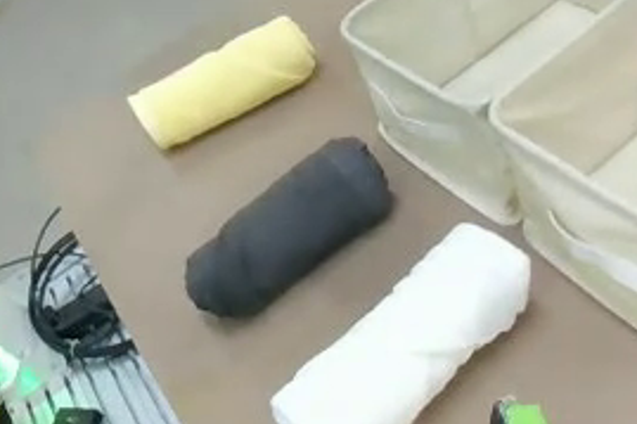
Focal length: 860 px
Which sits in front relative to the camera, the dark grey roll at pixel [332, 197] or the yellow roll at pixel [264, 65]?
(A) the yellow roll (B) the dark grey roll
(B) the dark grey roll
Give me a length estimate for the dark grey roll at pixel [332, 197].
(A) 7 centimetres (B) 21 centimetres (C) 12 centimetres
(B) 21 centimetres
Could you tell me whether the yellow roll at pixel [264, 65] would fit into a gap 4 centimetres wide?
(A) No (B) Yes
(A) No
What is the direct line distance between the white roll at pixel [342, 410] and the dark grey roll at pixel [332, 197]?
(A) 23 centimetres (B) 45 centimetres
(A) 23 centimetres
